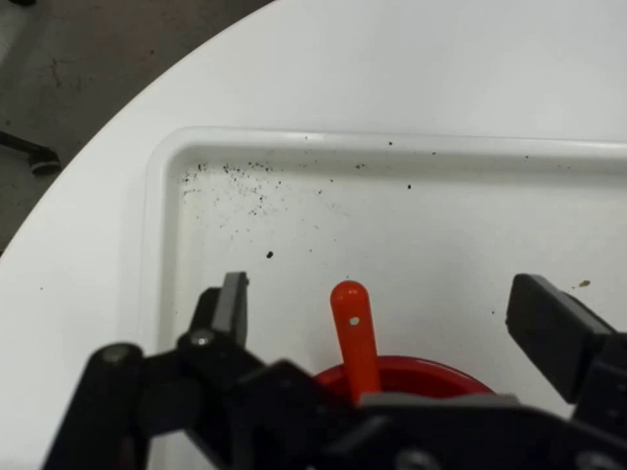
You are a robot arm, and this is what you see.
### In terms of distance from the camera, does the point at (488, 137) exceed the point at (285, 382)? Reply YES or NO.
YES

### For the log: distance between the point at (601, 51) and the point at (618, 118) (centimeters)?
Going straight from the point at (601, 51) to the point at (618, 118) covers 5 centimeters.

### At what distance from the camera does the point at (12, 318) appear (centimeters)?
The point at (12, 318) has a depth from the camera of 30 centimeters.

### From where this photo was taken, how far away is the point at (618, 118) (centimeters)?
The camera sees the point at (618, 118) at a depth of 33 centimeters.

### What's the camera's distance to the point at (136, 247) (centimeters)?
From the viewpoint of this photo, the point at (136, 247) is 30 centimeters away.

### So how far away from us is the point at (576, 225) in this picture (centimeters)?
Looking through the camera, the point at (576, 225) is about 31 centimeters away.

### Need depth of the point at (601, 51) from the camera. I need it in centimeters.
In this image, the depth of the point at (601, 51) is roughly 33 centimeters.

